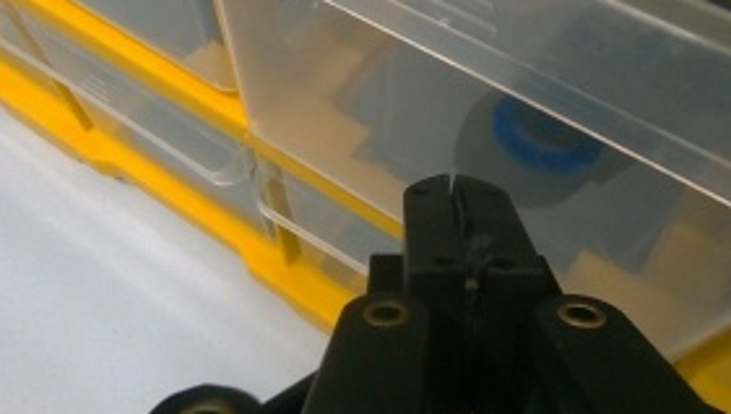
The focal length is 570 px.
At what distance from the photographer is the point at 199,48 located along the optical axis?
146 millimetres

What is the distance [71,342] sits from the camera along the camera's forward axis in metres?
0.247

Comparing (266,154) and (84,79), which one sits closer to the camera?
(266,154)

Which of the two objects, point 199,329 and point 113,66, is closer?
point 113,66

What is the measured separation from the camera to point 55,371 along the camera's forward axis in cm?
24.2

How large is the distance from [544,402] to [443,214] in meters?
0.037

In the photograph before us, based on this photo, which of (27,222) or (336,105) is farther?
(27,222)

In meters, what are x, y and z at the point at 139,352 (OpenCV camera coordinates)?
(-0.095, 0.062, 0.245)

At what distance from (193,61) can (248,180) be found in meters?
0.050

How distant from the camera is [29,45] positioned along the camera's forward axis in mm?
197

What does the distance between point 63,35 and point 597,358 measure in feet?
0.604

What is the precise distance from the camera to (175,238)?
27.1 cm

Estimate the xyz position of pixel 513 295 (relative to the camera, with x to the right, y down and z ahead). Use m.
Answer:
(0.021, 0.013, 0.080)

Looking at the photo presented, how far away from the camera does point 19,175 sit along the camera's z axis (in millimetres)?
289

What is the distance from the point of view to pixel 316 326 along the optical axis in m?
0.246

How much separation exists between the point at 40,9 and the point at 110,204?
0.119 meters

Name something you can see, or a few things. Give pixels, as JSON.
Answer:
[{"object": "clear middle-row drawer", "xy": [573, 131]}]

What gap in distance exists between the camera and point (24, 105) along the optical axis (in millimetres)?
280
